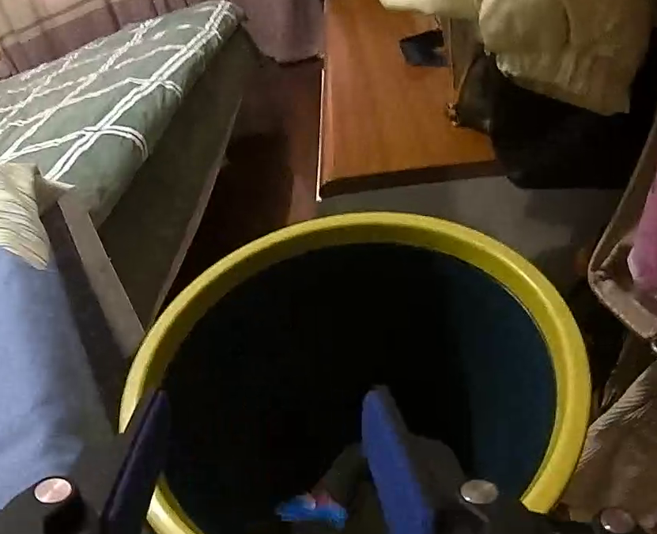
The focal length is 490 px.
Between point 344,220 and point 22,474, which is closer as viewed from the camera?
point 22,474

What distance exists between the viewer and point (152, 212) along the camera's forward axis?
1002 mm

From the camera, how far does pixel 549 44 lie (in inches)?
8.40

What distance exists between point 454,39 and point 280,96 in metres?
2.067

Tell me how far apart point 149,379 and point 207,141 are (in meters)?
1.233

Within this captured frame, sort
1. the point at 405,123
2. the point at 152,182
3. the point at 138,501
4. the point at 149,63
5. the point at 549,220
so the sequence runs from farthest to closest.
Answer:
the point at 149,63, the point at 152,182, the point at 405,123, the point at 549,220, the point at 138,501

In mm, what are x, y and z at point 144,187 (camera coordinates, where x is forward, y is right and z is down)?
(976, -390, -173)

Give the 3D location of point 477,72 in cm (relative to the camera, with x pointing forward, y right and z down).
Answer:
(56.0, 19.3, -24.3)

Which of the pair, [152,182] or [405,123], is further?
[152,182]

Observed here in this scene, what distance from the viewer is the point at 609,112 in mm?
235

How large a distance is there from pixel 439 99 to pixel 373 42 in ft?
1.259

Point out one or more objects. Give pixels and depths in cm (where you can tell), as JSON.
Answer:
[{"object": "yellow-rimmed bin", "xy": [570, 361], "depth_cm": 20.4}, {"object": "blue-and-red wrapper", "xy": [309, 509]}, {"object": "wooden desk", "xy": [388, 109], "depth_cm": 71.8}]

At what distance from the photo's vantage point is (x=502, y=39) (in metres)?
0.230

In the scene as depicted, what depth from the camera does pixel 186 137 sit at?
122.4 centimetres

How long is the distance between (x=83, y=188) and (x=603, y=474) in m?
0.848

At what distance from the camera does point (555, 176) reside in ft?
1.223

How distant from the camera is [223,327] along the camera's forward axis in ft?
0.984

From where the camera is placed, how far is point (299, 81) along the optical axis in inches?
103.49
